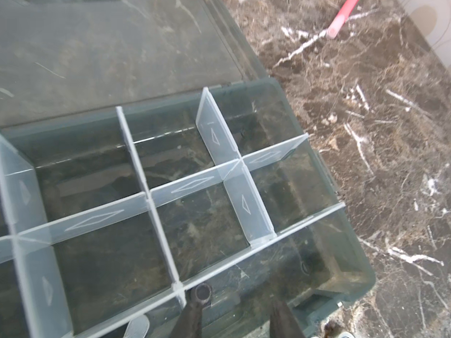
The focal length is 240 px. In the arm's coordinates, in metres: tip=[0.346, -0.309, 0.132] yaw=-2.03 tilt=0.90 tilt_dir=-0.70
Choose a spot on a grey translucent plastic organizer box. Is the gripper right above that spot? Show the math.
Grey translucent plastic organizer box: pixel (63, 224)
Spot straight below the gripper: (191, 302)
Offset right in the picture ≈ -0.087 m
Offset up in the picture ≈ 0.043 m
Picture right, in the arm's axes = (cos(yaw), sin(yaw)) = (cos(-2.03), sin(-2.03)) = (-0.443, -0.896)
Picture up, in the arm's axes = (-sin(yaw), cos(yaw)) = (0.896, -0.443)
Move = offset right · picture right + offset up · picture up = -0.087 · (-0.443, -0.896) + 0.043 · (0.896, -0.443) = (0.077, 0.059) m
Target = tip + move = (0.346, -0.309) + (0.077, 0.059) = (0.423, -0.250) m
Distance to move = √(0.077² + 0.059²) = 0.097 m
Lined up (within 0.02 m)? 0.097 ≥ 0.02, so no
